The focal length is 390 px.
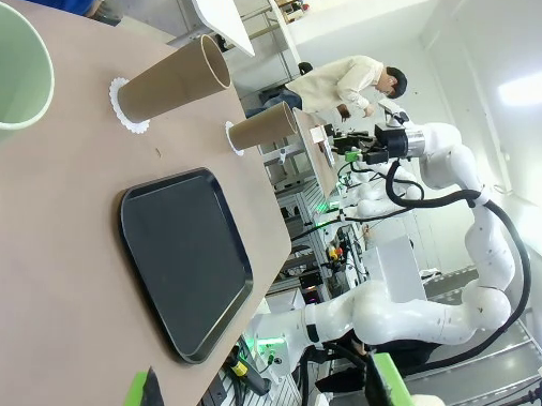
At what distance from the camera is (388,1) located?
369.5 centimetres

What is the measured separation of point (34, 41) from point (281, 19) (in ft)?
11.937

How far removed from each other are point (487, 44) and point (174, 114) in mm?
3745

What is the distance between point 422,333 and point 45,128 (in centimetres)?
93.0

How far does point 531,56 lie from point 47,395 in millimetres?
3614

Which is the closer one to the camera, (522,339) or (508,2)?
(508,2)

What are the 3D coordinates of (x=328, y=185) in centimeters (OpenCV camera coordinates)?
(38.5, -11.7, 259.8)

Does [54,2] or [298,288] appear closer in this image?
[54,2]

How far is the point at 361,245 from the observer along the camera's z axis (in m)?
3.128

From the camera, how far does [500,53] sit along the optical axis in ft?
10.089

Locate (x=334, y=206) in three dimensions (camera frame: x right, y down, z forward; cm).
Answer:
(49.8, 2.2, 301.2)

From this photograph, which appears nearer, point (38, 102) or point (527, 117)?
point (38, 102)

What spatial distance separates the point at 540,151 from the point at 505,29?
1.161m

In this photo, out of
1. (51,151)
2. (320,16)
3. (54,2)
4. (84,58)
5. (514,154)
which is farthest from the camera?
(320,16)

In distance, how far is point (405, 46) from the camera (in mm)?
4725

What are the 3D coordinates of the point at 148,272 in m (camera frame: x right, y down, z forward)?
(-0.160, 0.090, 0.485)

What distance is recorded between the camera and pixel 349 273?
2606mm

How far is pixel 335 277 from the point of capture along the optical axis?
254.2cm

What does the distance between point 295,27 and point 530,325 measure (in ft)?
14.381

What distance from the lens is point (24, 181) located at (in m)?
0.335

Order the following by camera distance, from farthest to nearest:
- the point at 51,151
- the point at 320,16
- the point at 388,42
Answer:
the point at 388,42 > the point at 320,16 > the point at 51,151

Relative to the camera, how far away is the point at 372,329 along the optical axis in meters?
0.907

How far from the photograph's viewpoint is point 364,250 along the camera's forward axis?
3.019 meters
